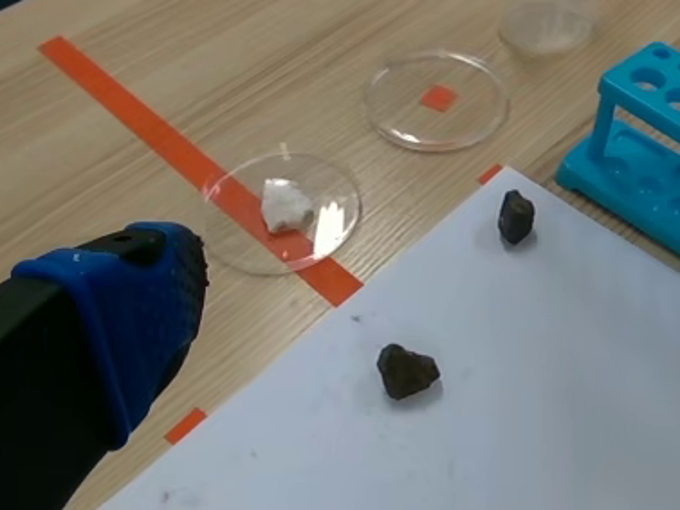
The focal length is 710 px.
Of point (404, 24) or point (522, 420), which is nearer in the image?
point (522, 420)

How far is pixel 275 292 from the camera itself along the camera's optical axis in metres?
0.382

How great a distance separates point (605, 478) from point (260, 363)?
0.562 ft

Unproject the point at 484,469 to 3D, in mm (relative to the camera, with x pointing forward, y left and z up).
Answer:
(309, -64, -95)

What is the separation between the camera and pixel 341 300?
37.5cm

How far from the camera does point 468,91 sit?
18.21 inches

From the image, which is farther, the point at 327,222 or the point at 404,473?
the point at 327,222

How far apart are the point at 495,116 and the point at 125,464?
290 mm

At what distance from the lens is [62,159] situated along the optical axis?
465 millimetres

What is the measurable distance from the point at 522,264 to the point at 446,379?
0.081 m

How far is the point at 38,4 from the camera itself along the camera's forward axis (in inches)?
22.66

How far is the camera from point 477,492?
0.304 meters

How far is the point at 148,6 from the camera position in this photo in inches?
22.00

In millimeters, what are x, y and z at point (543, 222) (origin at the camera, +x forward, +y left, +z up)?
(390, -115, 18)

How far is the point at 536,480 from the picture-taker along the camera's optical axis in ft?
0.995

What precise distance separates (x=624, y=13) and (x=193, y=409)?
0.405 meters

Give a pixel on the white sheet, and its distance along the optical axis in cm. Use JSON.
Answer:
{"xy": [567, 478], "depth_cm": 30.2}

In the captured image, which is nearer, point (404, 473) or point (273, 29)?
point (404, 473)
